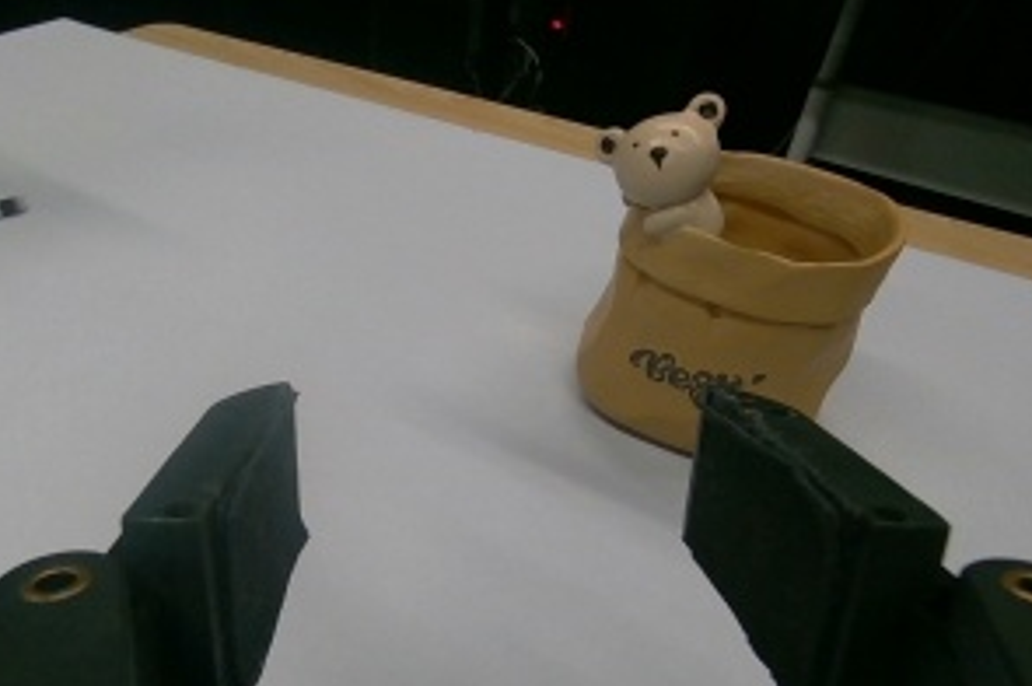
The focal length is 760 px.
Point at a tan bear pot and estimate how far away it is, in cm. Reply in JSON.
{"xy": [736, 306], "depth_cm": 21.0}
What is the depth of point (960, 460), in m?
0.25
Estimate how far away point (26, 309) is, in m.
0.31
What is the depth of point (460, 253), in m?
0.35
